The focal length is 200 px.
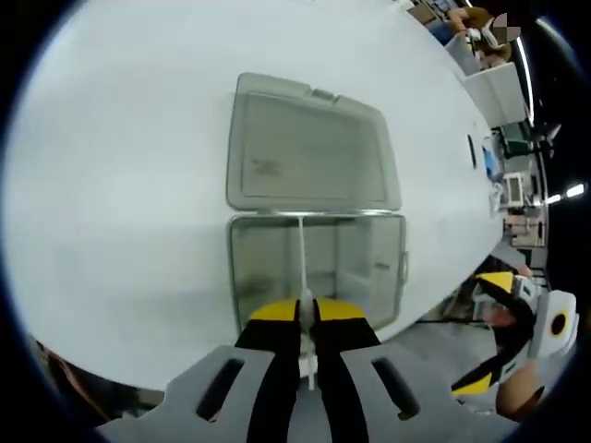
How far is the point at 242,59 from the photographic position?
0.15m

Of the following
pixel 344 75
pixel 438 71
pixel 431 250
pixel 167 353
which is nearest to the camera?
pixel 167 353

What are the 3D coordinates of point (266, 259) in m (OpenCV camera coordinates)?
(-0.033, 0.040, 0.167)

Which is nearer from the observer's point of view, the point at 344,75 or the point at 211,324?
the point at 211,324

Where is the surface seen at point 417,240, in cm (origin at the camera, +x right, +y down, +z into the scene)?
(17.7, 4.0, 26.7)

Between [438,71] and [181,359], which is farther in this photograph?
[438,71]

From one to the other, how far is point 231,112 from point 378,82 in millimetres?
233

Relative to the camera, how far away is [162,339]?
0.392ft

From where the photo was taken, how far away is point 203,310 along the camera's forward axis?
14.1 cm

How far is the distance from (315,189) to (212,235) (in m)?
0.09

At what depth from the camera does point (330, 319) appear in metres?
0.08

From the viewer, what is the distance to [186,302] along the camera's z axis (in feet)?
0.44

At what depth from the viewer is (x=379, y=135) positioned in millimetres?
203

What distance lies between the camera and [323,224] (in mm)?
193

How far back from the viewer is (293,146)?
0.517 feet

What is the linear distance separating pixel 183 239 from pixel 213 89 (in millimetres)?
141

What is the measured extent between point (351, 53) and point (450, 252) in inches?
16.73

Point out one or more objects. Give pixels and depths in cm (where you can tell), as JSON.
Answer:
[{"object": "thin divider", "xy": [302, 263], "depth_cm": 17.8}, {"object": "worktop", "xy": [120, 185]}, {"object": "open box", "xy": [369, 263], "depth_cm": 21.7}]
